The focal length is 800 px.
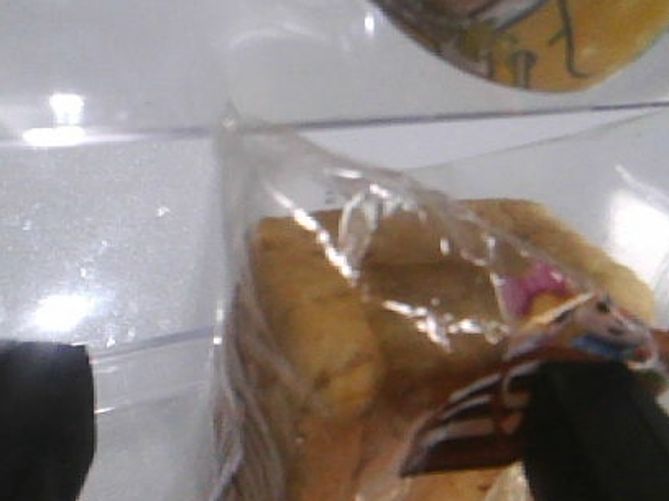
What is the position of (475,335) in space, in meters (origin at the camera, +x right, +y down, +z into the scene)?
(0.018, 0.011, 0.106)

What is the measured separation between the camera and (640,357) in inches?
4.68

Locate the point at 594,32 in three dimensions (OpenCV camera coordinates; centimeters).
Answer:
(4.0, -3.4, 12.4)

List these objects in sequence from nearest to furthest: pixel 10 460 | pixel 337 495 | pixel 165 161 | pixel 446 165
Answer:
pixel 10 460 → pixel 337 495 → pixel 165 161 → pixel 446 165

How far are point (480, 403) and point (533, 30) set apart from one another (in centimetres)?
5.7

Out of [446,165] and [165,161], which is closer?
[165,161]

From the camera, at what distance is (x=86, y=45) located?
0.350m

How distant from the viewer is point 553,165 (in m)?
0.438

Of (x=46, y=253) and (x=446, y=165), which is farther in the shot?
(x=446, y=165)

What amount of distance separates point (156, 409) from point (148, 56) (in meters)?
0.164

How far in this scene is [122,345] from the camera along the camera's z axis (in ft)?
0.947

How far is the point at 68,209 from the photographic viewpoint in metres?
0.307

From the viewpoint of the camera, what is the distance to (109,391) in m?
0.279

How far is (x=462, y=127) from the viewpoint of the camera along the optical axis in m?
0.423

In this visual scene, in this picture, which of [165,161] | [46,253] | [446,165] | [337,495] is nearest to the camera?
[337,495]

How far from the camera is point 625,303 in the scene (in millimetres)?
124

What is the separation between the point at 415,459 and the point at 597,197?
36.1 cm

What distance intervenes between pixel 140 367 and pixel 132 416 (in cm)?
1.8

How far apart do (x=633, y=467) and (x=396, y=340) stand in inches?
1.21

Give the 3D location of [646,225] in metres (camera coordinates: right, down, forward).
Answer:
(0.170, -0.014, 0.443)

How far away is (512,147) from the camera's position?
0.431 meters

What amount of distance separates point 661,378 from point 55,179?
24.9 centimetres

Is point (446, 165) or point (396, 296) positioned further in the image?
point (446, 165)
